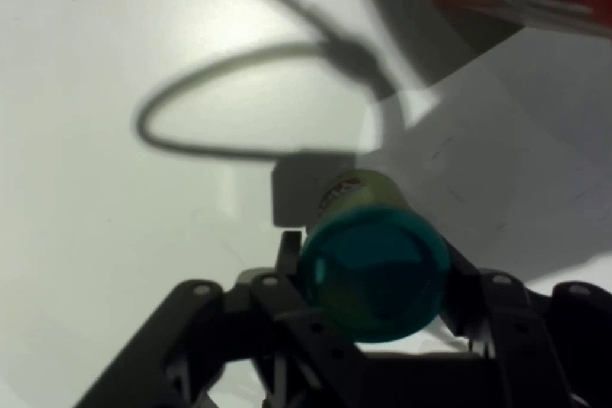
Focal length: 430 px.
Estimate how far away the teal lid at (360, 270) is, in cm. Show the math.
Real size ≈ 4.7 cm
Opposite edges: (300, 258), (443, 288)
Size in the image = √((443 - 300)² + (288 - 258)²) = 146 px
Distance from the camera = focal length · real size / size in the image = 430 · 4.7 / 146 = 13.8 cm
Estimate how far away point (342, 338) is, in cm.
9.2
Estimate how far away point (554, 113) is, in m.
0.168
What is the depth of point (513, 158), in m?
0.177
